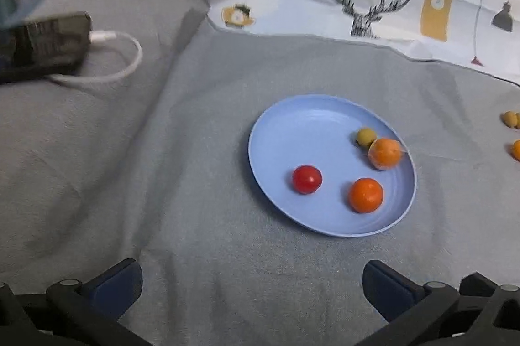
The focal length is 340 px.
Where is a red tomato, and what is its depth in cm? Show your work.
Location: (306, 177)
Edges: (291, 179), (322, 179)
Size in the image = 322 − 291 = 31 px
True size ≈ 3.1 cm
Distance from the camera = focal length × true size ÷ size in the image = 340 × 3.1 ÷ 31 = 34.0 cm
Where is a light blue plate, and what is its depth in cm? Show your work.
Location: (313, 130)
Edges: (256, 121), (407, 210)
Size in the image = √((407 − 256)² + (210 − 121)²) = 175 px
True size ≈ 19.4 cm
Distance from the camera = focal length × true size ÷ size in the image = 340 × 19.4 ÷ 175 = 37.7 cm
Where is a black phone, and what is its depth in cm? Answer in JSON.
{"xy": [34, 49], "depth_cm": 21.7}
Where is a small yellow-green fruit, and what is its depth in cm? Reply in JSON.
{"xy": [367, 136], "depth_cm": 39.0}
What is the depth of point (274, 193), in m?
0.35
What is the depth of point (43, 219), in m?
0.19
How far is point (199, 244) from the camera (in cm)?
31.4
